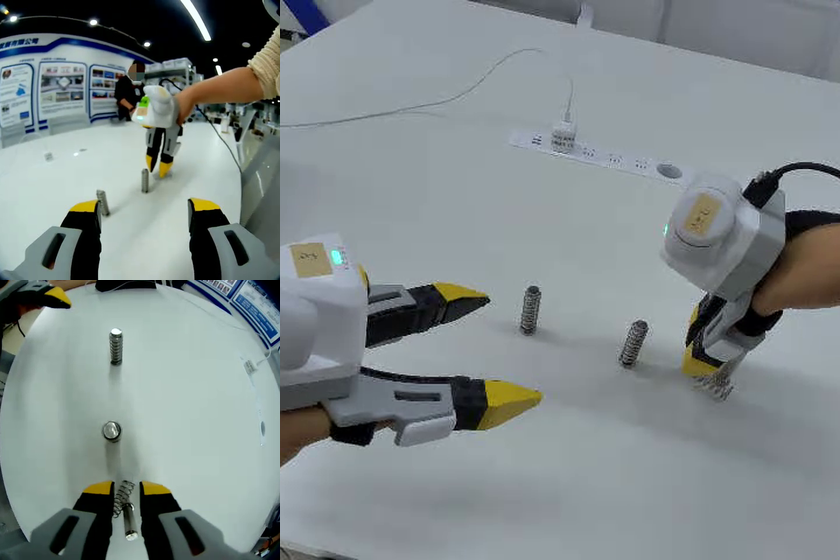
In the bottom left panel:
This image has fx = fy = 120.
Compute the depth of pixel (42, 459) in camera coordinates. 0.115m
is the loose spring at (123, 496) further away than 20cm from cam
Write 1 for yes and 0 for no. 0
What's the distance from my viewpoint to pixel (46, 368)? 0.138m
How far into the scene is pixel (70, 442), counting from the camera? 0.127m
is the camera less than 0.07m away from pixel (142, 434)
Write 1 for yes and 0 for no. 0
